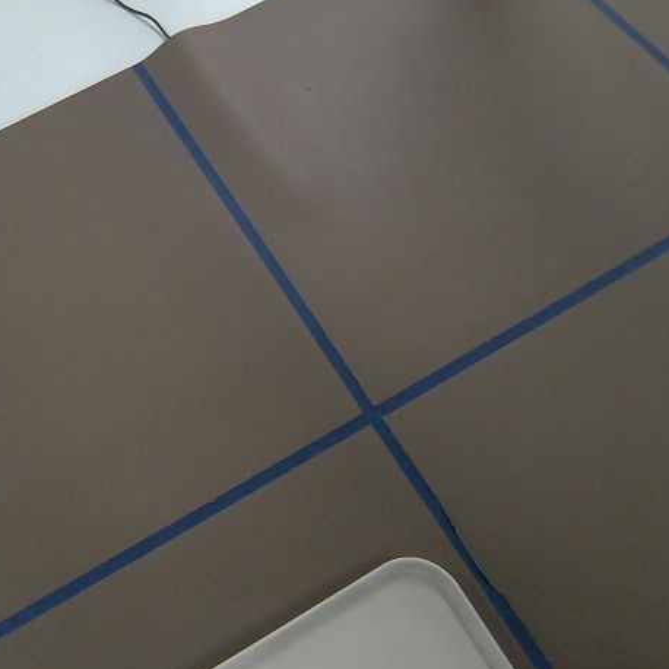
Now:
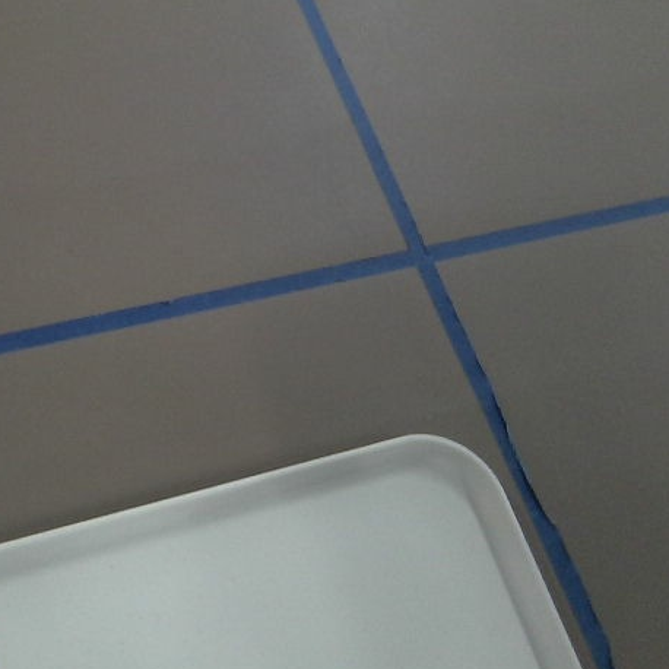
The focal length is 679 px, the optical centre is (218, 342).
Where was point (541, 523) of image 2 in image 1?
[491, 594]
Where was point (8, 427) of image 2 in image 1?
[133, 618]
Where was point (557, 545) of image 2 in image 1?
[505, 606]
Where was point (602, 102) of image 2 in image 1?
[483, 245]
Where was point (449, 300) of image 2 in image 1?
[398, 444]
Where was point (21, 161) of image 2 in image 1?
[88, 424]
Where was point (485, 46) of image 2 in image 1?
[386, 224]
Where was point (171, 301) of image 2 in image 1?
[212, 500]
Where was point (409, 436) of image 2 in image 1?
[389, 559]
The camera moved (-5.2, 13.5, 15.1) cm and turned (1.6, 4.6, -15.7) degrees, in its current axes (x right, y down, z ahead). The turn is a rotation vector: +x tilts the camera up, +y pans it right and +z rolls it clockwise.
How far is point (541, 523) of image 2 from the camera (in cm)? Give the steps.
Same point in image 1: (491, 594)
Lens distortion: small
Corrected for the turn = (491, 594) rotated by (-1.6, -4.6, 15.7) degrees = (354, 666)
Parallax in x = 354 − 541 = -187 px
Pixels from centre = 354 − 218 = 136 px
Depth = (focal length × move right − pixels from centre × move ahead) / parallax = (679 × (-5.2) − 136 × 15.1) / (-187) = (-3530.8 − 2053.6) / (-187) = -5584.4 / (-187) = 29.9 cm
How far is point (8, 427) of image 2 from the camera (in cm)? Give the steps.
Same point in image 1: (133, 618)
Lens distortion: small
Corrected for the turn = (133, 618) rotated by (-1.6, -4.6, 15.7) degrees = (0, 603)
Parallax in y = 603 − 427 = 176 px
Pixels from centre = 603 − 342 = 261 px
Depth = (focal length × move down − pixels from centre × move ahead) / parallax = (679 × 13.5 − 261 × 15.1) / 176 = (9166.5 − 3941.1) / 176 = 5225.4 / 176 = 29.7 cm
